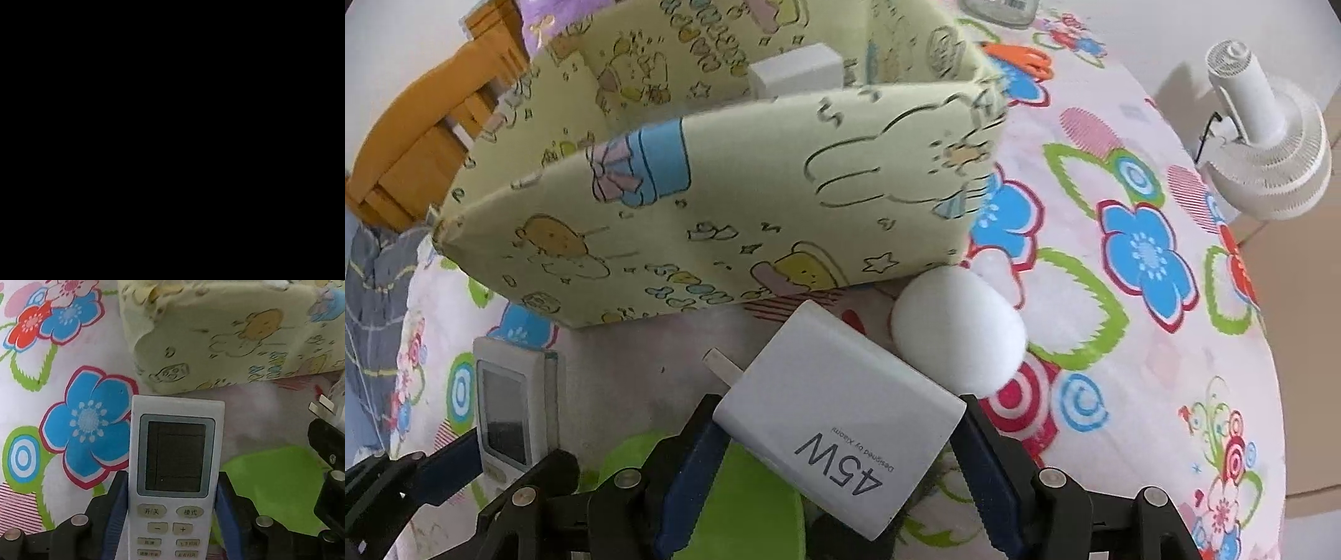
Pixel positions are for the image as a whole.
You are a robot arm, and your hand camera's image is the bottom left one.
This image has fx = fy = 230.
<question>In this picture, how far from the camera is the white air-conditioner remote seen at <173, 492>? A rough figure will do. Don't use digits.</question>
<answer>one hundred six millimetres</answer>
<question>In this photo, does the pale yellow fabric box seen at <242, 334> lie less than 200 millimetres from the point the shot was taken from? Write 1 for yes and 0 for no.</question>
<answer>1</answer>
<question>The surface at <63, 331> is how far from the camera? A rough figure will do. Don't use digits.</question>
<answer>one hundred ninety-nine millimetres</answer>
